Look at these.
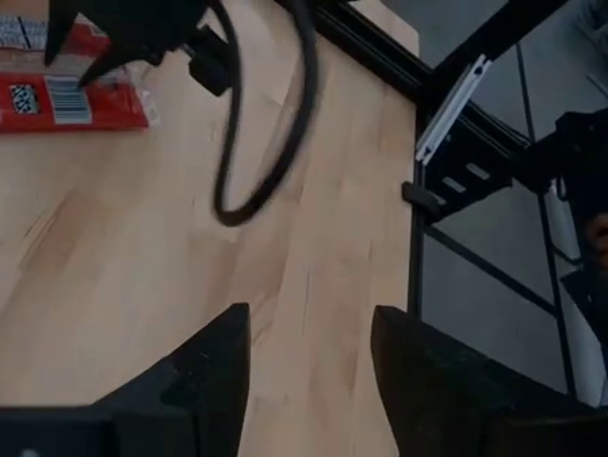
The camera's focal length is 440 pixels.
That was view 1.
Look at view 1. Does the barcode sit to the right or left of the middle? Left.
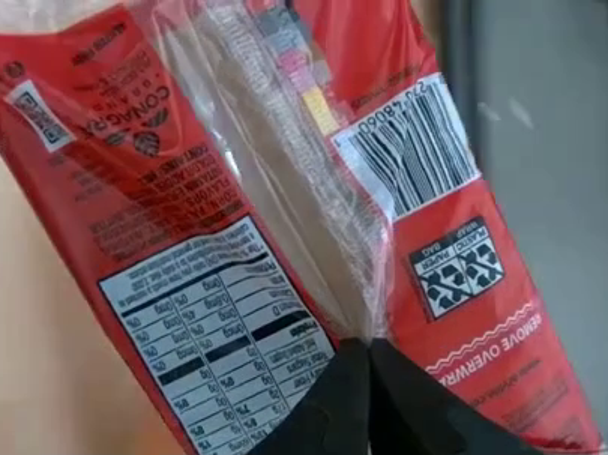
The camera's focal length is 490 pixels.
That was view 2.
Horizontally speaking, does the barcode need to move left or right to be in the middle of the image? Left.
